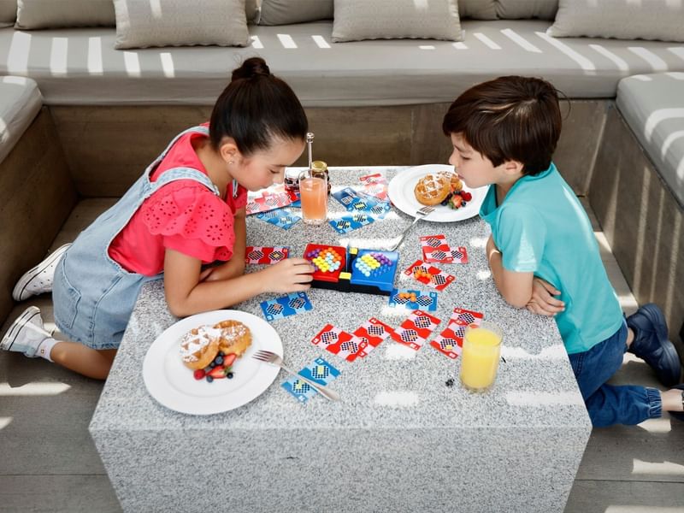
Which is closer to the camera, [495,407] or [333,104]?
[495,407]

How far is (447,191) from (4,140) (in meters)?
1.54

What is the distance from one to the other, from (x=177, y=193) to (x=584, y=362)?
1030mm

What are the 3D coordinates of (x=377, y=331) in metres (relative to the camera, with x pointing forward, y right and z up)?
(1.25, 0.07, -0.15)

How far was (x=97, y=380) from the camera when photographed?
1.84m

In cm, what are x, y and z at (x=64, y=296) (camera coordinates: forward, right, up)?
(156, -72, -10)

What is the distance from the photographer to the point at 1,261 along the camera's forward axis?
6.73 feet

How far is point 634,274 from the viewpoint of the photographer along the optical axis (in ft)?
7.00

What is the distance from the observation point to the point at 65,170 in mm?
2584

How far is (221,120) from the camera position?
128 centimetres

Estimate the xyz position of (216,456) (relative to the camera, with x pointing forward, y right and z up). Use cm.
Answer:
(113, -24, -38)

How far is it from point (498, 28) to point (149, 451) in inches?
94.2

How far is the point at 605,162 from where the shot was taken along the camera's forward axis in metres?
2.45

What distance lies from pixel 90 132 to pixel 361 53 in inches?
46.3

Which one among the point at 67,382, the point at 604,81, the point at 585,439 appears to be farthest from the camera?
the point at 604,81

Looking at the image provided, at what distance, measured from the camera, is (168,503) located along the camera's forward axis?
4.03ft

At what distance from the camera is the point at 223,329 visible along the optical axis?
3.95 ft

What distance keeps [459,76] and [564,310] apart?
1.33 meters

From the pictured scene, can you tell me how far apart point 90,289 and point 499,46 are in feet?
6.33

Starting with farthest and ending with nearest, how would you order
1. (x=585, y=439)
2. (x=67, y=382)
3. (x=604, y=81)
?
(x=604, y=81) > (x=67, y=382) > (x=585, y=439)

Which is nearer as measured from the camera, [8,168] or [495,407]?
[495,407]

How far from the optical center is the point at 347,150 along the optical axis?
262 cm

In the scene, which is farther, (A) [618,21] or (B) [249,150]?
(A) [618,21]
